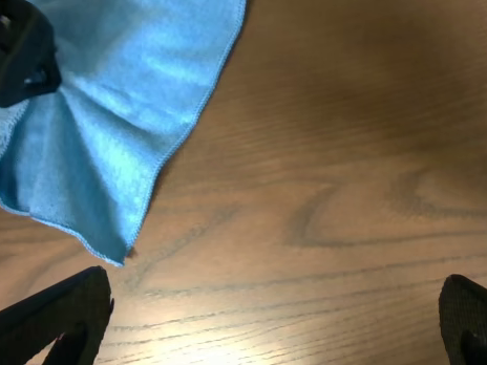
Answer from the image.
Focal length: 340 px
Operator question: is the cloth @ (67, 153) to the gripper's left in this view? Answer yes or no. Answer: yes
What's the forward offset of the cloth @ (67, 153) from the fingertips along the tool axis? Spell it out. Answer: nineteen centimetres
